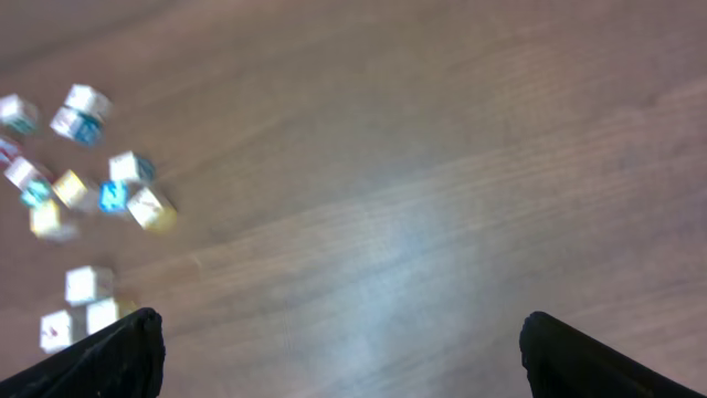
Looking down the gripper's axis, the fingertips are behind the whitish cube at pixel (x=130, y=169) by 0.304 metres.
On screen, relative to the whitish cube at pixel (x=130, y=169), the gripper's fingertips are lower.
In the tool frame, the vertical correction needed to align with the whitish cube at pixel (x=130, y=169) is 0.067 metres down.
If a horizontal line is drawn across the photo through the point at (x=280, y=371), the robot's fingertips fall above it.
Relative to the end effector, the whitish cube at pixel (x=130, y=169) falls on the left.
